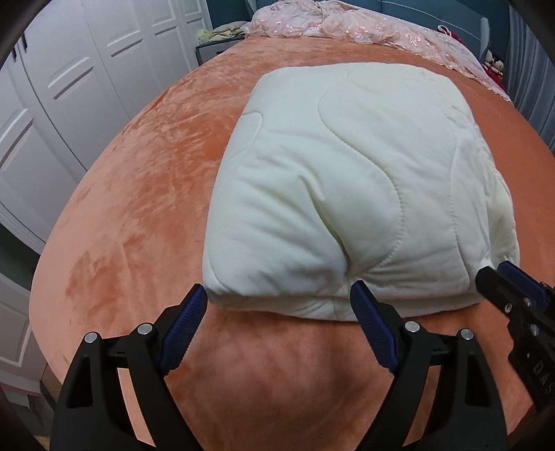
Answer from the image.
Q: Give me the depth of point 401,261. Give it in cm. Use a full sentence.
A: Point 401,261 has a depth from the camera of 10.1 centimeters.
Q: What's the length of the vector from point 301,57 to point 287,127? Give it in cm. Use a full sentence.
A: The Euclidean distance from point 301,57 to point 287,127 measures 59.4 centimeters.
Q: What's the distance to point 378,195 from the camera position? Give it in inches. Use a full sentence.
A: Along the camera's viewing axis, point 378,195 is 3.9 inches out.
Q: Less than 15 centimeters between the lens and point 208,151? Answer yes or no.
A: no
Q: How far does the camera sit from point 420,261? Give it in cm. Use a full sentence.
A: The distance between the lens and point 420,261 is 9.8 centimeters.
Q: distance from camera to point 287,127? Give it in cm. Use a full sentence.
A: Along the camera's viewing axis, point 287,127 is 12.2 centimeters out.
